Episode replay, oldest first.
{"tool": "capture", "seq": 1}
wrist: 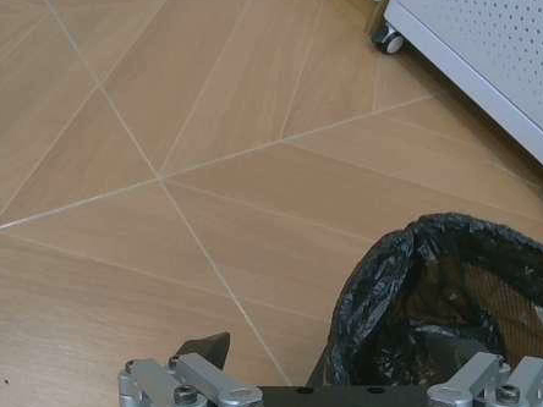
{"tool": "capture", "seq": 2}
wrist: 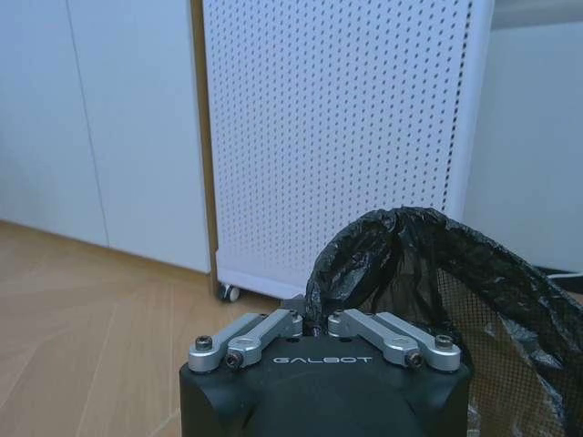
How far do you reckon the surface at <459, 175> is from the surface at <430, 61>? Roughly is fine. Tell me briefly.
approx 8 inches
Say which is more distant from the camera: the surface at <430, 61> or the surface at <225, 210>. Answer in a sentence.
That would be the surface at <225, 210>.
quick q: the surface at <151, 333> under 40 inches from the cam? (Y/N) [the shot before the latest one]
Y
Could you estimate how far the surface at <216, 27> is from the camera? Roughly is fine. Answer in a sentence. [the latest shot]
The surface at <216, 27> sits about 29 inches away.
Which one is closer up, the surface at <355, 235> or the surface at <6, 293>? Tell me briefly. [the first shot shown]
The surface at <6, 293>.
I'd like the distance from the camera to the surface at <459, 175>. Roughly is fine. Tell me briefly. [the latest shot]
About 24 inches.
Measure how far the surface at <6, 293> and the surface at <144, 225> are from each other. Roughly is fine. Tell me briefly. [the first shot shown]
~6 inches
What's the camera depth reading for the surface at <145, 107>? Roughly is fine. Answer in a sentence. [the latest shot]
Its depth is about 34 inches.
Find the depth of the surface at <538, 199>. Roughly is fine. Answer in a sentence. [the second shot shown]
I'd estimate 37 inches.
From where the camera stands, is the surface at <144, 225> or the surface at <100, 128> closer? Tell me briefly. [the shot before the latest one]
The surface at <144, 225>.
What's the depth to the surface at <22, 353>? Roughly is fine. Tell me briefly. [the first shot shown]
Maybe 19 inches.
